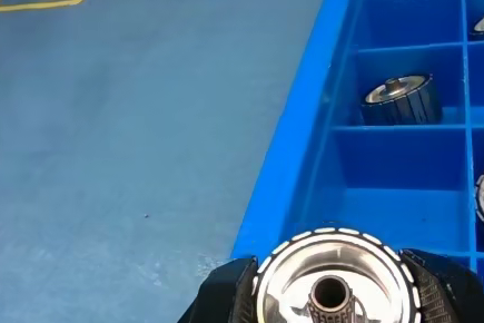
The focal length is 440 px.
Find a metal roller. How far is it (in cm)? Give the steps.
Position in the image: (406, 99)
Opposite edges: (364, 99), (437, 99)
Apparent size = 437 - 364 = 73 px
True size ≈ 3.2 cm
Distance from the camera = focal length × true size / apparent size = 440 × 3.2 / 73 = 19.3 cm
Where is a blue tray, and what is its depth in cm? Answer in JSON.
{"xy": [369, 191], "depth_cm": 19.6}
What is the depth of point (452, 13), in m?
0.22
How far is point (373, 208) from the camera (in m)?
0.19
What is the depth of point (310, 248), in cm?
10.1
